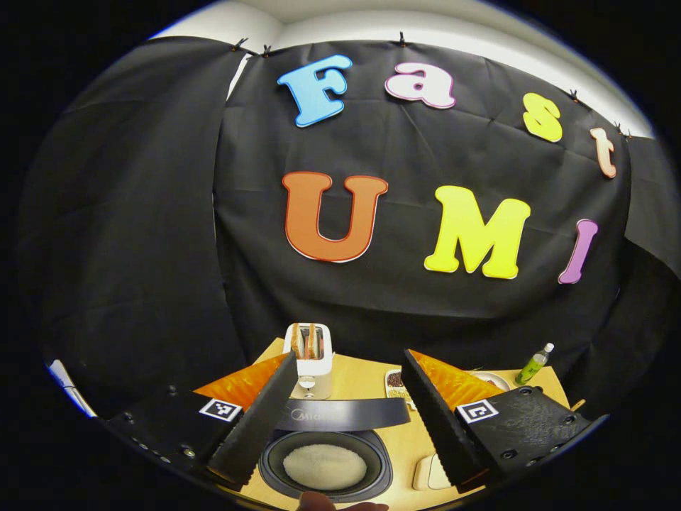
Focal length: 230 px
Q1. Looking at this photo, what's the depth of the white toaster at pixel column 308, row 358?
A1. 468 mm

Q2. Q: distance between the white toaster at pixel column 308, row 358 and the spot at pixel column 270, row 301?
A2. 372 mm

Q3. Can you measure the spot at pixel column 322, row 272 to the spot at pixel column 253, row 237?
A3. 273 mm

